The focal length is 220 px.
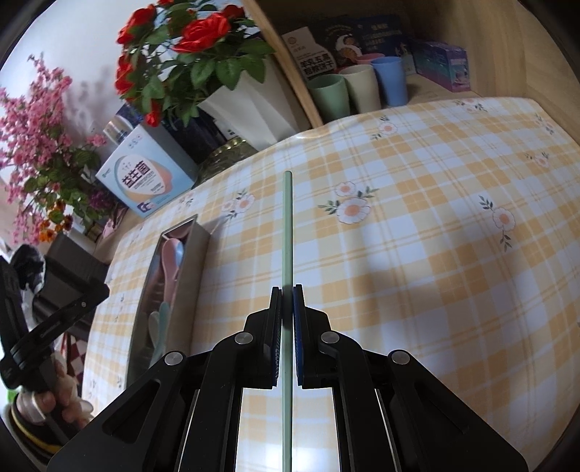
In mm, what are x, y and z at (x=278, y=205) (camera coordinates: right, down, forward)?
(-10, -49, 306)

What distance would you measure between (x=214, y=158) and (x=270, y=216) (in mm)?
427

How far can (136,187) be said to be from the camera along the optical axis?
54.9 cm

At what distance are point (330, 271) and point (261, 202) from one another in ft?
0.54

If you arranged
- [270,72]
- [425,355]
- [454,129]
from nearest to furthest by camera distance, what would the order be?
[425,355]
[454,129]
[270,72]

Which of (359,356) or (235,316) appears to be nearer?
(359,356)

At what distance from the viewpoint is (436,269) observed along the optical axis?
0.16m

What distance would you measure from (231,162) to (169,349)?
46.1 centimetres

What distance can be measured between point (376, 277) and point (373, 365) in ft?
0.44

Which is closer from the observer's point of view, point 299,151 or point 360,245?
point 360,245

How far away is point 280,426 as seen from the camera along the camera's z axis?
14.4 cm

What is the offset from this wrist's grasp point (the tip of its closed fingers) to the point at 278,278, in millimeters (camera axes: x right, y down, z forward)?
(-9, 3, 108)

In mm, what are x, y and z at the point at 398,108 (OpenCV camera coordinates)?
(204, -242, 318)

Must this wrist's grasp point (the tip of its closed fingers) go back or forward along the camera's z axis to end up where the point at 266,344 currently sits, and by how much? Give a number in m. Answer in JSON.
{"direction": "back", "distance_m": 0.055}

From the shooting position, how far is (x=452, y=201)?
0.19 meters

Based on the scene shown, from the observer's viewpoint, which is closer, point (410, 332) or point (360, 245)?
point (410, 332)

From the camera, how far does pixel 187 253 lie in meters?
0.28

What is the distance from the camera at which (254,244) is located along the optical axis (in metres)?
0.28

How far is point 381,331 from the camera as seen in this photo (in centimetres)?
16.1

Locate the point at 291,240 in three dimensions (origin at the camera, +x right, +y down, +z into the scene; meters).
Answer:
(0.003, -0.001, 0.149)

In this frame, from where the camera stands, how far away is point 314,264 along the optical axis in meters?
0.23

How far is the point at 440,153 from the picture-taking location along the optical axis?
22.9 cm

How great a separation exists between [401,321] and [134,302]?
1.432 ft

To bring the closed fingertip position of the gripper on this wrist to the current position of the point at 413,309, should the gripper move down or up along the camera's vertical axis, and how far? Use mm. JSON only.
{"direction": "down", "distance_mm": 20}

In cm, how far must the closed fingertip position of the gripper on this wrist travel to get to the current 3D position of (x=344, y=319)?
7.8

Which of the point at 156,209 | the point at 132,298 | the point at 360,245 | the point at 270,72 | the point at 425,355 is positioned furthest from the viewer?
the point at 156,209

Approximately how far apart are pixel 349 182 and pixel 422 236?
12.1cm
